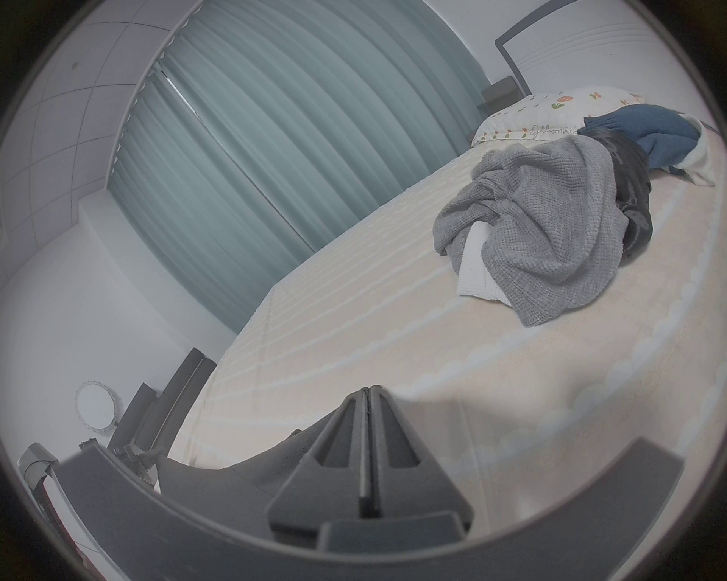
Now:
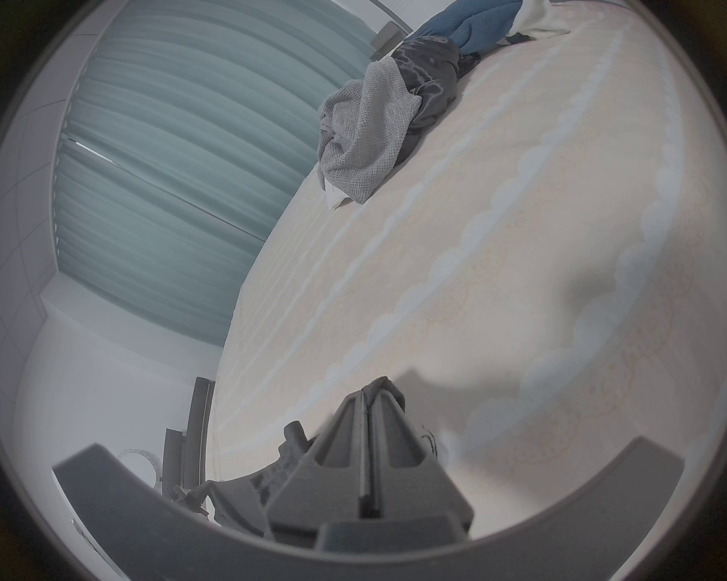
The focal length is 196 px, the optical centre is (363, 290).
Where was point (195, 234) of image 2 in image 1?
[248, 215]
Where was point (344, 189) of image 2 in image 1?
[514, 297]
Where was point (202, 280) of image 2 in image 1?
[237, 261]
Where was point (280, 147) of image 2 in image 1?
[363, 164]
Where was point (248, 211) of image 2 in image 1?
[308, 214]
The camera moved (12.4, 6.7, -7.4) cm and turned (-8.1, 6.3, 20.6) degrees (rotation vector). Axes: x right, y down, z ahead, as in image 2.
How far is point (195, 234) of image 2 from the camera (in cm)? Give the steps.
Match in image 1: (248, 215)
Lens distortion: too large to triangulate
Depth by eye ≈ 123.2 cm
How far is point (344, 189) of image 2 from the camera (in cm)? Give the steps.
Match in image 1: (514, 297)
Lens distortion: too large to triangulate
Depth by eye ≈ 22.2 cm
